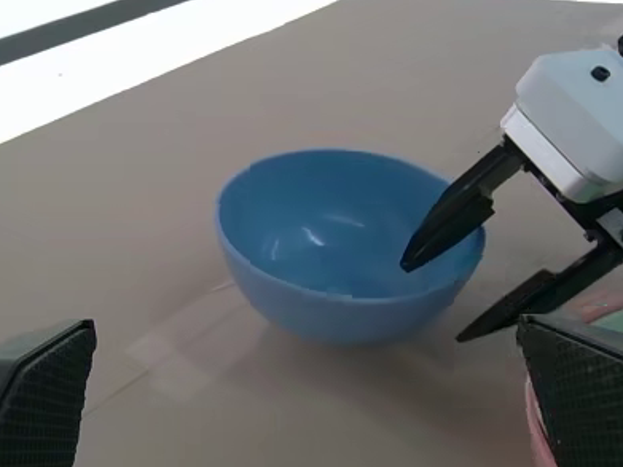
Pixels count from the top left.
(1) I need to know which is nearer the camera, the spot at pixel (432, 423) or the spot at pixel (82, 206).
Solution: the spot at pixel (432, 423)
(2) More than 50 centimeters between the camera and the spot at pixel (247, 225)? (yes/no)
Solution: no
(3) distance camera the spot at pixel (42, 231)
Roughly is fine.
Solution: 47 centimeters
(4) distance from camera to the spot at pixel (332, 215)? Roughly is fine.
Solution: 38 centimeters
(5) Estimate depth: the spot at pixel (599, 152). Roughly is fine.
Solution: 22 centimeters
